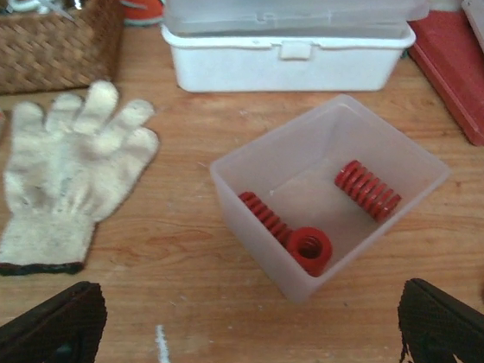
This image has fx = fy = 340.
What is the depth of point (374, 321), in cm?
24.6
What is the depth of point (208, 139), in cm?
34.8
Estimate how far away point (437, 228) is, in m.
0.297
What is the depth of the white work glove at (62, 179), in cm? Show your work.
True size ≈ 10.9 cm
Opposite edges: (5, 170), (130, 191)
Size in pixels = √((130 − 5)² + (191 − 170)²) = 127 px
Distance from the camera = focal length × true size ÷ size in pixels = 340 × 10.9 ÷ 127 = 29.2 cm
